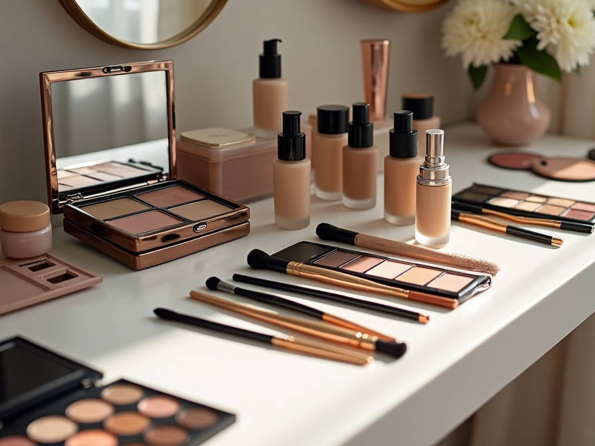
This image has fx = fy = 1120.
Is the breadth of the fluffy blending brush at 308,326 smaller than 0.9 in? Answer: yes
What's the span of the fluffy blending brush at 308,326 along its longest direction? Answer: ~6.2 in
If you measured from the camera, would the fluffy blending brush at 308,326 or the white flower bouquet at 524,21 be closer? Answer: the fluffy blending brush
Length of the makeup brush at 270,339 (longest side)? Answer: ~6.1 in
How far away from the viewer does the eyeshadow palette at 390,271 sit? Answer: ~34.8 in
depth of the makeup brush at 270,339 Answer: ~30.7 in
